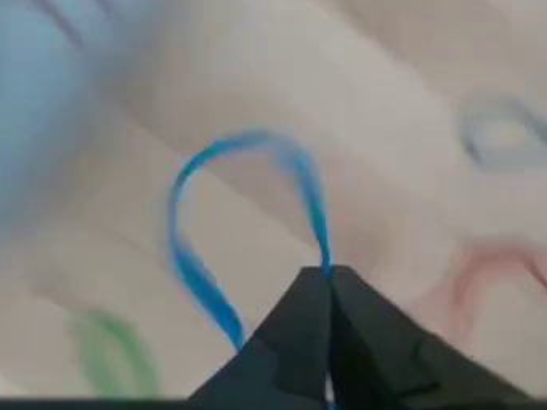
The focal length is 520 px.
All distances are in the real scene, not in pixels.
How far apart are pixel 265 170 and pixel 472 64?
11.0 centimetres

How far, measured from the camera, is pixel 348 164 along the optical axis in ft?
0.823

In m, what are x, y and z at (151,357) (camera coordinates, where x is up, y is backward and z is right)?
(-0.076, -0.259, -0.061)

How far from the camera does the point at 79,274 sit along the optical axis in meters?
0.250

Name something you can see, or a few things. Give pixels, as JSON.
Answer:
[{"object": "blue rubber band", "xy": [185, 228]}]

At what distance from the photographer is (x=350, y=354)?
7.7 centimetres

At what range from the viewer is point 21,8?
0.745 feet

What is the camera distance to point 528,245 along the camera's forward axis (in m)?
0.262

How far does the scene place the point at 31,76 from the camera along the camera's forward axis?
0.231m

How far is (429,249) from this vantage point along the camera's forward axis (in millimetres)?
260

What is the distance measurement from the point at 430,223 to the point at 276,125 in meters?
0.090

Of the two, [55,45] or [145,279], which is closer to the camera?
[55,45]

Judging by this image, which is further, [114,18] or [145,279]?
[145,279]

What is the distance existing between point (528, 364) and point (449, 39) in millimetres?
170

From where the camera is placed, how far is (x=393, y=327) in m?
0.075

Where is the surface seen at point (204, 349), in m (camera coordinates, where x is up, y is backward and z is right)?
(-0.073, -0.260, -0.035)

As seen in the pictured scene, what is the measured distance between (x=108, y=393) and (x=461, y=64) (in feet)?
0.774
